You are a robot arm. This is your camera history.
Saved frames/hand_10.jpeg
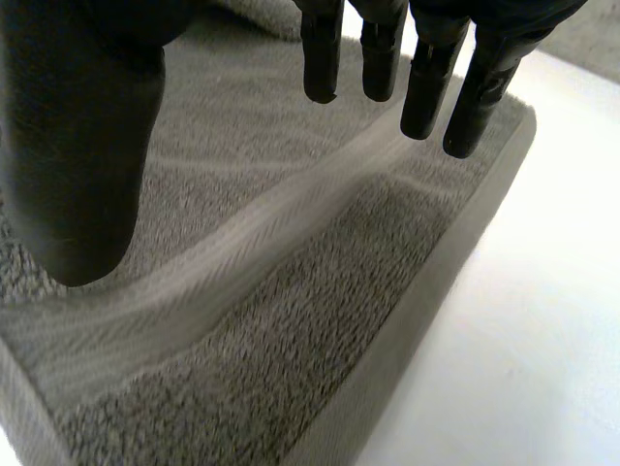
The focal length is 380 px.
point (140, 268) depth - 15.2 cm.
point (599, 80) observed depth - 49.2 cm.
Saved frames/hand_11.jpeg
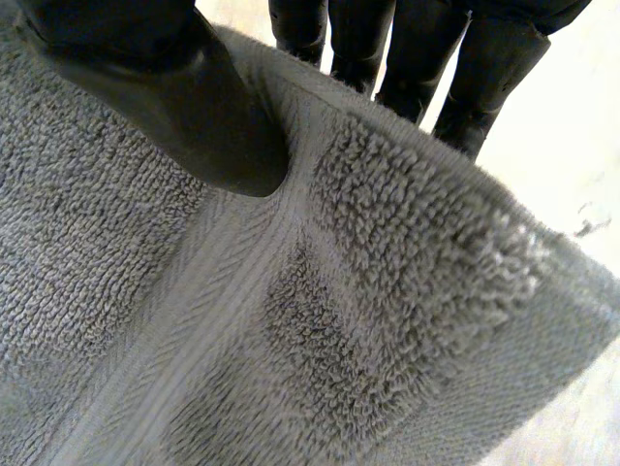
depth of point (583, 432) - 48.9 cm.
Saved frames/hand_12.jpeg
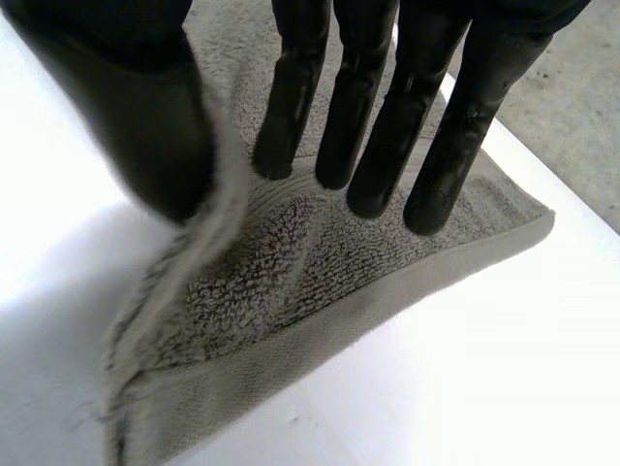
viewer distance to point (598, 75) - 47.4 cm.
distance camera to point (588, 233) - 43.3 cm.
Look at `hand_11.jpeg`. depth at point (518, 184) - 60.7 cm.
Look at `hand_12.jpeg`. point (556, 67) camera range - 49.8 cm.
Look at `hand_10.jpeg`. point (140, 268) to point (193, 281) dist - 2.2 cm.
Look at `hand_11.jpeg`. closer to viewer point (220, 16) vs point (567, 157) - Point (567, 157).
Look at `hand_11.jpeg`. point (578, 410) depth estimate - 49.6 cm.
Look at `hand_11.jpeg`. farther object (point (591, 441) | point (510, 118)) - Point (510, 118).
